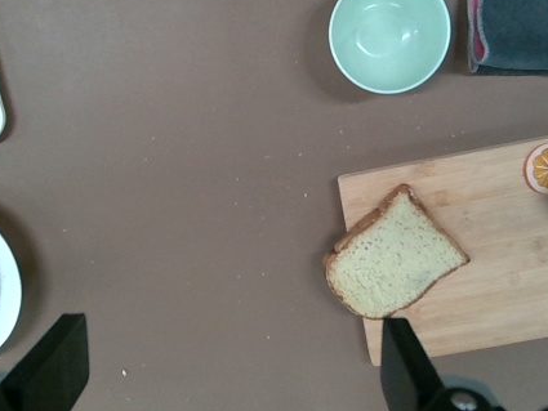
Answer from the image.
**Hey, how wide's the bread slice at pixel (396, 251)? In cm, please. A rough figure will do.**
Probably around 14 cm.

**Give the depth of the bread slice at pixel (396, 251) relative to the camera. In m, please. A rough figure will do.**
0.55 m.

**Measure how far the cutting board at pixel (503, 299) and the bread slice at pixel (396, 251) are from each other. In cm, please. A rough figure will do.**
About 15 cm.

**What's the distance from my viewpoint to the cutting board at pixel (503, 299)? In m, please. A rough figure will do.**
Looks like 0.58 m.

